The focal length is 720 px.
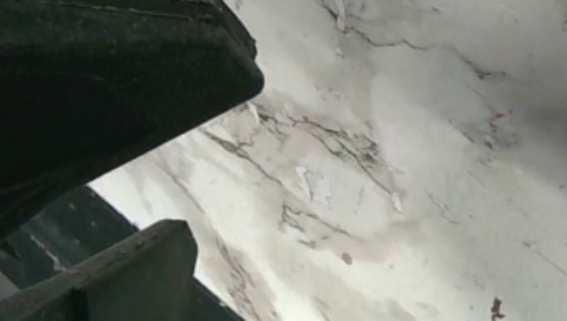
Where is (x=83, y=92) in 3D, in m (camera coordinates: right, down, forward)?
(-0.019, -0.007, 0.076)

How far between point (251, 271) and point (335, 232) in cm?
5.5

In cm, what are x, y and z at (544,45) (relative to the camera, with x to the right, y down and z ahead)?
(5.7, -2.5, 14.9)

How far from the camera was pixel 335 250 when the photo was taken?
23.3 cm

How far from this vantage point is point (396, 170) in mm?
198

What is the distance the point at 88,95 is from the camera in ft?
0.25

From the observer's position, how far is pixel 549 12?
0.14 metres

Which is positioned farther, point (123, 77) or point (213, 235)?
point (213, 235)

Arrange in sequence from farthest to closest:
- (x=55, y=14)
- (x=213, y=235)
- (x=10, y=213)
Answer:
(x=213, y=235) > (x=10, y=213) > (x=55, y=14)

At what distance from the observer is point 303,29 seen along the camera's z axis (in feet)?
0.65

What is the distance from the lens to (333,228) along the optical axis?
229mm

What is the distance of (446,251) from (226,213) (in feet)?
0.31

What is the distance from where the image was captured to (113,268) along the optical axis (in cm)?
12.0

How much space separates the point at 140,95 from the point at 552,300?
0.14 m

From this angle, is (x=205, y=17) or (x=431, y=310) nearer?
(x=205, y=17)

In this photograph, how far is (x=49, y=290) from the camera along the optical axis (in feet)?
0.36

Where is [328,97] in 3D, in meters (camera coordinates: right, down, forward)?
(0.013, -0.018, 0.204)

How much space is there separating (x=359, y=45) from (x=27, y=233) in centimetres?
26.0

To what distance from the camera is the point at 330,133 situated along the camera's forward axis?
0.21 m

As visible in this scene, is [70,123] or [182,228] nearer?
[70,123]

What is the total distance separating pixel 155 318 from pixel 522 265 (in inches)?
3.75

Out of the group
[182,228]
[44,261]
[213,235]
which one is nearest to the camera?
[182,228]

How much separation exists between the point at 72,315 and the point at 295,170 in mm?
127
